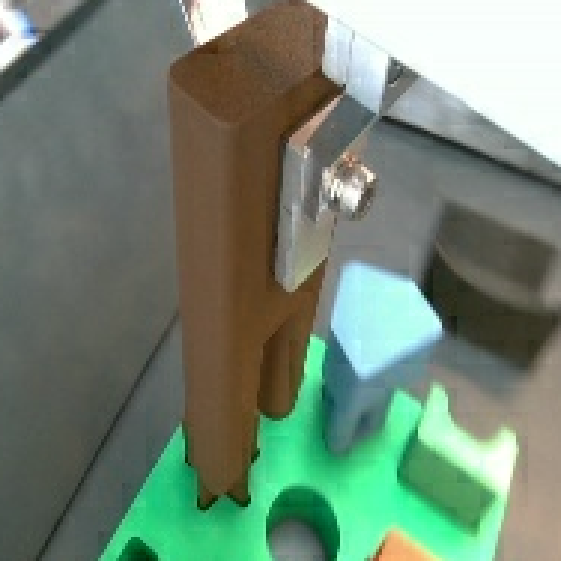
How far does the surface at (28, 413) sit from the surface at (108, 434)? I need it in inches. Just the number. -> 3
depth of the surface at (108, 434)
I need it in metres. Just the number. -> 0.40
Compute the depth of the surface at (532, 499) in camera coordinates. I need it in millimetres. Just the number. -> 408
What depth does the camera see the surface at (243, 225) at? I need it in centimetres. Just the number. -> 13
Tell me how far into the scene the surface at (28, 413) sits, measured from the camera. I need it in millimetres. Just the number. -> 349
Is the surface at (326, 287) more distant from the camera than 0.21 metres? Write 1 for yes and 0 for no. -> 1
